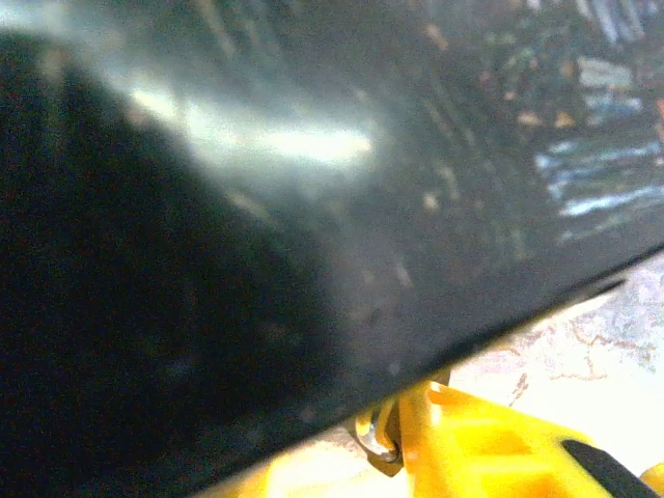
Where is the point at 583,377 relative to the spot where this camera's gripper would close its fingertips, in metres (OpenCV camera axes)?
(0.103, 0.019, 0.078)

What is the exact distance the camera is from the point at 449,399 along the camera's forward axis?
0.078m

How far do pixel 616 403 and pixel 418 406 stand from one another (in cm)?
15.5

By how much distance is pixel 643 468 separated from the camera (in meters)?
0.179

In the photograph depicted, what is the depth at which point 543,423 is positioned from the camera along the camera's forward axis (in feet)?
0.226

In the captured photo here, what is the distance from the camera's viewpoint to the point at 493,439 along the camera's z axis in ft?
0.235

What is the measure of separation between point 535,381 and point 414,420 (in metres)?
0.099

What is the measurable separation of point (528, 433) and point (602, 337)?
5.85 inches

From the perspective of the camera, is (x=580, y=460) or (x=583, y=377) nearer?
(x=580, y=460)

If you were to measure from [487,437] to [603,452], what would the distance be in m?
0.018

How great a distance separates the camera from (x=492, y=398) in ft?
0.465

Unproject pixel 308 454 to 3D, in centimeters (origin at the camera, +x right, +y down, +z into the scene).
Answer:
(-0.7, 5.3, 10.5)

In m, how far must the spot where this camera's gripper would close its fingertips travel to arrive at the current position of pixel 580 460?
0.049

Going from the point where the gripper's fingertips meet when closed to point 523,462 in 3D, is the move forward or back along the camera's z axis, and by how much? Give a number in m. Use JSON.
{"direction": "back", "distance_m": 0.035}

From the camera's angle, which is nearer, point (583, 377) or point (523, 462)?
point (523, 462)

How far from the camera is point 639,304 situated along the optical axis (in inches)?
8.14

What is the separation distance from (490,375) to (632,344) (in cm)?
10.3

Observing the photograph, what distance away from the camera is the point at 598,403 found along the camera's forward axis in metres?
0.172

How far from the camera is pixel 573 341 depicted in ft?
0.563

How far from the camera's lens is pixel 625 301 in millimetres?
200

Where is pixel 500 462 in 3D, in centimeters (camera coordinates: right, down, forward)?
(2.4, 3.1, 5.8)

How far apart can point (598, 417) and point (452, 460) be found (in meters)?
0.151

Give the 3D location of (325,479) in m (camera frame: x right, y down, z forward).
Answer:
(-0.003, 0.060, 0.106)
